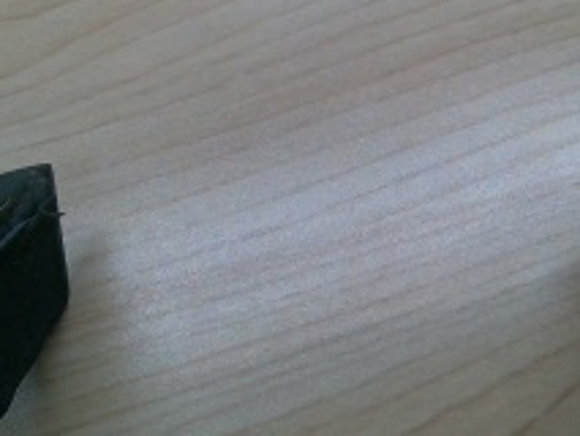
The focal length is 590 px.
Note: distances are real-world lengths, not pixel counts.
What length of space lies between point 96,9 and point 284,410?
8.5 centimetres

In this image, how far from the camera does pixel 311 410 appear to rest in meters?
0.090

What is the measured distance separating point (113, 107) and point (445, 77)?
0.063 metres

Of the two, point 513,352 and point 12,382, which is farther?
point 513,352

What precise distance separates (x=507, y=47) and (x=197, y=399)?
86mm

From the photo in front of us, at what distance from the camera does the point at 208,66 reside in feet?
0.368

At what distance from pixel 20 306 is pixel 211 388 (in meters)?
0.032

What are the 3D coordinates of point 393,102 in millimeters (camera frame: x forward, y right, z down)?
(109, 19, -22)

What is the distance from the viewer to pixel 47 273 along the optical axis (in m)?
0.079

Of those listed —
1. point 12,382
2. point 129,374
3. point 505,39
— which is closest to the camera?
point 12,382

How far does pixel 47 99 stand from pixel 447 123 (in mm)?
75

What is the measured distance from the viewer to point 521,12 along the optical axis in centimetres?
11.7

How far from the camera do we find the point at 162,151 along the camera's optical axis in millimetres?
106

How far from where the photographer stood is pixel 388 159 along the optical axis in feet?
0.345

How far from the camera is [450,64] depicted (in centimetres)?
11.2

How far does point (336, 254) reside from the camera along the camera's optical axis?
3.89 inches

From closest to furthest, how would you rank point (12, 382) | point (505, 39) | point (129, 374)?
point (12, 382)
point (129, 374)
point (505, 39)

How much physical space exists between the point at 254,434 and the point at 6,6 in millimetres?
96

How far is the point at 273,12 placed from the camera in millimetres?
117

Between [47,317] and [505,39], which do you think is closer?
[47,317]

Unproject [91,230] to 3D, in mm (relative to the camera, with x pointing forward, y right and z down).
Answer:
(100, -34, 2)

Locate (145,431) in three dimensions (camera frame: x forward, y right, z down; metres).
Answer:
(0.089, -0.021, 0.031)
